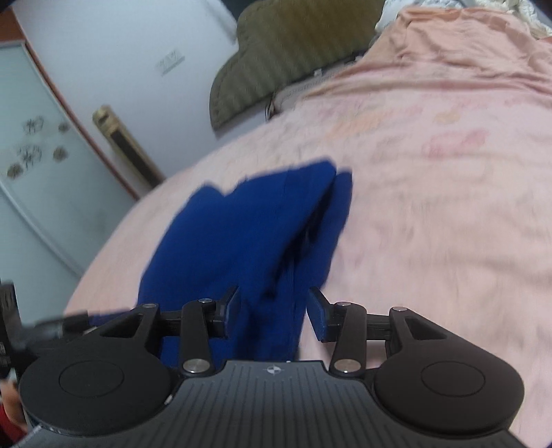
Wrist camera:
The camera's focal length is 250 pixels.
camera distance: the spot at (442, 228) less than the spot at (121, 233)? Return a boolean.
true
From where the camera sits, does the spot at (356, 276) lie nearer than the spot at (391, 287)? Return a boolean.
false
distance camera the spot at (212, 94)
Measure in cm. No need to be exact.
Looking through the camera, the spot at (212, 94) is about 131 cm away.
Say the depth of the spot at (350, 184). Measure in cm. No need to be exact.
The scene depth at the spot at (350, 184) is 25 cm.
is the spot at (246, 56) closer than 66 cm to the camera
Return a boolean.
false
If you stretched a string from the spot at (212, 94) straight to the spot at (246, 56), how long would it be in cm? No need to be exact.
Taking depth into account, the spot at (212, 94) and the spot at (246, 56) are 30 cm apart.
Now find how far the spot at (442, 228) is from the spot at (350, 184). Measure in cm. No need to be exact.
The distance separating the spot at (350, 184) and the spot at (442, 228) is roughly 11 cm.
